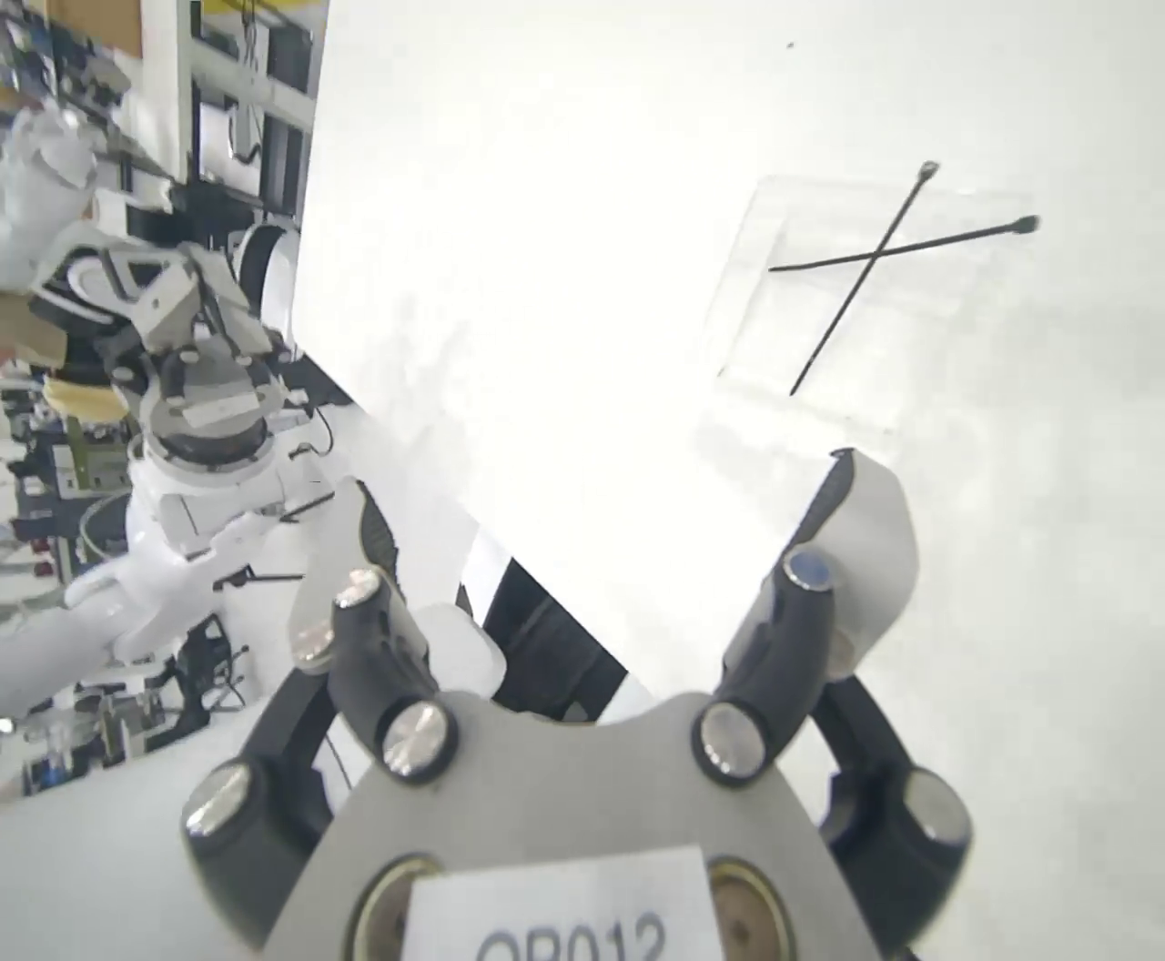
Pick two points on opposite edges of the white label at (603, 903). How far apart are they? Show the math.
Actual span ≈ 3.2 cm
Opposite edges: (410, 903), (712, 903)
Apparent span = 712 − 410 = 302 px
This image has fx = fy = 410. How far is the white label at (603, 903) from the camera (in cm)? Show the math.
Depth = focal length × actual span ÷ apparent span = 410 × 3.2 ÷ 302 = 4.3 cm
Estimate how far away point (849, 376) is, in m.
0.198
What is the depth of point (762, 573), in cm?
22.7
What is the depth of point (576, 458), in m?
0.304
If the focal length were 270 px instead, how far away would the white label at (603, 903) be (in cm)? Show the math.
Depth = focal length × actual span ÷ apparent span = 270 × 3.2 ÷ 302 = 2.9 cm
